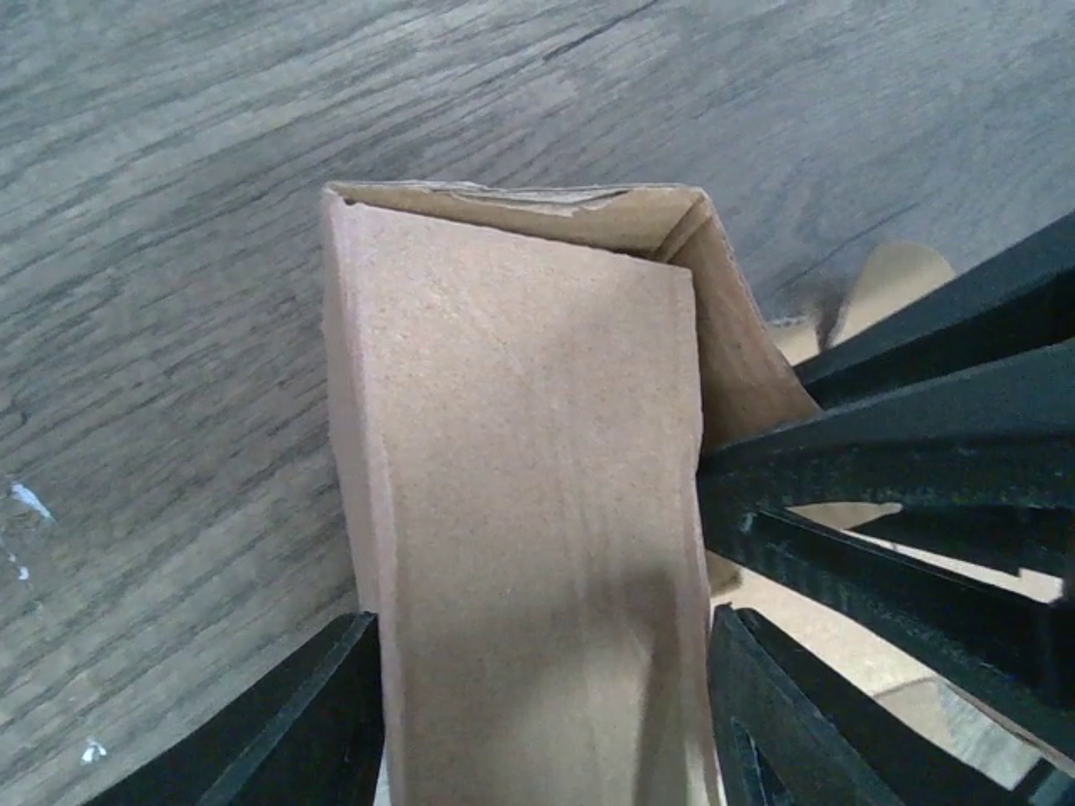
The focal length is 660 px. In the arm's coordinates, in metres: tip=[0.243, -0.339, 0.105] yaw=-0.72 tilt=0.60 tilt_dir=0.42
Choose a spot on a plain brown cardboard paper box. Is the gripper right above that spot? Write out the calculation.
Plain brown cardboard paper box: pixel (516, 378)
Where the gripper would land: (548, 648)
Error right in the picture ≈ -0.007 m
Error up in the picture ≈ 0.037 m
Picture right, in the arm's axes = (cos(yaw), sin(yaw)) = (cos(-0.72), sin(-0.72)) = (0.752, -0.659)
Picture up, in the arm's axes = (-sin(yaw), cos(yaw)) = (0.659, 0.752)
Move = error right · picture right + error up · picture up = -0.007 · (0.752, -0.659) + 0.037 · (0.659, 0.752) = (0.019, 0.032) m
Target = tip + move = (0.243, -0.339) + (0.019, 0.032) = (0.262, -0.307) m
Distance to move = √(0.019² + 0.032²) = 0.037 m
Lined up (within 0.02 m)? 0.037 ≥ 0.02, so no
